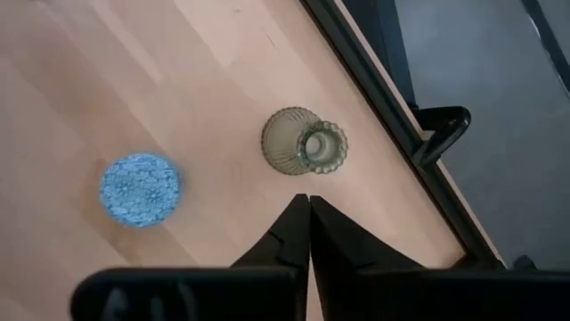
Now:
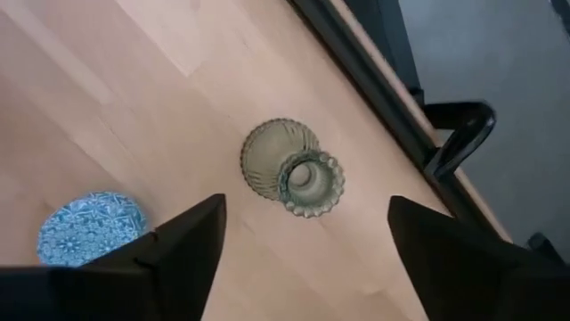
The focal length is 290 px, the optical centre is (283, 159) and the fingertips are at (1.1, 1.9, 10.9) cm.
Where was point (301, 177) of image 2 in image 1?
[314, 148]
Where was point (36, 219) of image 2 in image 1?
[93, 172]
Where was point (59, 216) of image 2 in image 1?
[119, 164]
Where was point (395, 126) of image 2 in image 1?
[390, 120]
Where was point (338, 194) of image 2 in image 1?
[343, 157]
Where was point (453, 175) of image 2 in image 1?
[436, 165]
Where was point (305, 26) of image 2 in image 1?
[319, 31]
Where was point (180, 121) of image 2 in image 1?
[215, 102]
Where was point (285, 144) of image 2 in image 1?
[299, 125]
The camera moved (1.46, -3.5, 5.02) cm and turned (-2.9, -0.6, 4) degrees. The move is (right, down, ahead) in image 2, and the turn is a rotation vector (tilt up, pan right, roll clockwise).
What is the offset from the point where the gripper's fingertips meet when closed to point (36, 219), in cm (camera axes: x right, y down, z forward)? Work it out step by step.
In image 1: (93, 172)
Lens distortion: small
Without the rotation = (93, 172) rotated by (2.9, 0.6, -4) degrees = (99, 170)
Shift in x = 99 - 36 = 63 px
Pixels from centre = 99 - 283 = -184 px
Depth = (focal length × move right - pixels from centre × move ahead) / shift = (290 × 1.46 - (-184) × 5.02) / 63 = (423.4 - (-923.68)) / 63 = 1347.08 / 63 = 21.4 cm
Right of the camera ≈ -18.4 cm
Down from the camera ≈ 4.5 cm
Offset = (right, down, depth) - fingertips = (-18.4, 4.5, 21.4) - (1.1, 1.9, 10.9) = (-19.5, 2.6, 10.5) cm
Between the fingers? no
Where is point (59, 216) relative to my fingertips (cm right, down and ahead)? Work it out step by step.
In image 1: (119, 164)
Lens distortion: small
Without the rotation = (119, 164) rotated by (2.9, 0.6, -4) degrees = (123, 161)
Shift in x = 123 - 59 = 64 px
Pixels from centre = 123 - 283 = -160 px
Depth = (focal length × move right - pixels from centre × move ahead) / shift = (290 × 1.46 - (-160) × 5.02) / 64 = (423.4 - (-803.2)) / 64 = 1226.6 / 64 = 19.2 cm
Right of the camera ≈ -15.0 cm
Down from the camera ≈ 3.8 cm
Offset = (right, down, depth) - fingertips = (-15.0, 3.8, 19.2) - (1.1, 1.9, 10.9) = (-16.1, 1.9, 8.3) cm
Between the fingers? no
